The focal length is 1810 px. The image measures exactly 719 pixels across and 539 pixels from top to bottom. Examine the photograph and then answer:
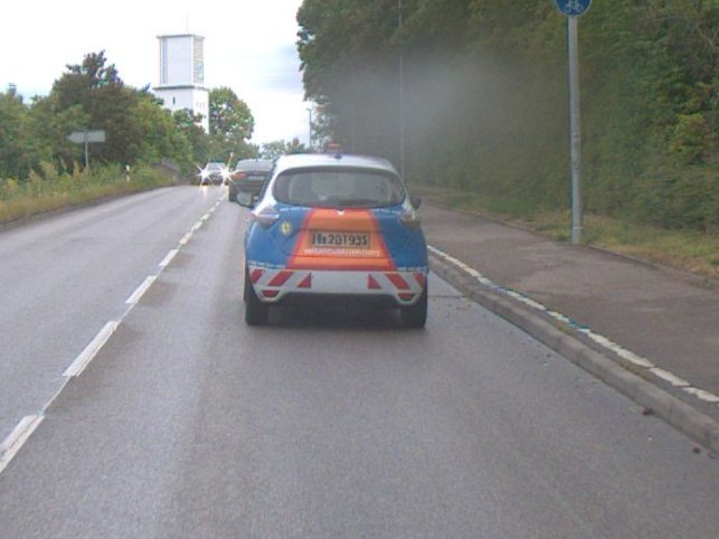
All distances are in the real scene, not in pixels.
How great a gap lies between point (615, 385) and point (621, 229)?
59.5ft

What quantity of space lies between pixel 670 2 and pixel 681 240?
25.0 feet

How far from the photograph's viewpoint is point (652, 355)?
1367 centimetres

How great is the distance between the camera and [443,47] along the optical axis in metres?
58.8

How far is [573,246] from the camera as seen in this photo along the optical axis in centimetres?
2819

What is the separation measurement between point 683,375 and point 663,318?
4183 millimetres

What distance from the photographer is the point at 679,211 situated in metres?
29.6

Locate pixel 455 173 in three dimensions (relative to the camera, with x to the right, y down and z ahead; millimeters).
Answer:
(3069, -2926, 57720)

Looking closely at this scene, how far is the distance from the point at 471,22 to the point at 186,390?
129ft

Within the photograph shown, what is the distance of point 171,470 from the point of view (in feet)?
29.7

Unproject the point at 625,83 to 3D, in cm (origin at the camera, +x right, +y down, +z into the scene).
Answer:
(494, -330, 3353)

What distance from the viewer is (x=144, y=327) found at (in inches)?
647

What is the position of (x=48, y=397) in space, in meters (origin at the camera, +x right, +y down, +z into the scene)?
(-2.00, 0.78, 11.65)

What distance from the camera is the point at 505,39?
4884cm

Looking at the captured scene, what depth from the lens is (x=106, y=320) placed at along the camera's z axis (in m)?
17.1

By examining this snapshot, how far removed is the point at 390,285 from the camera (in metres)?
15.9

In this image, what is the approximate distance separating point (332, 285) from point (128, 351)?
217 cm
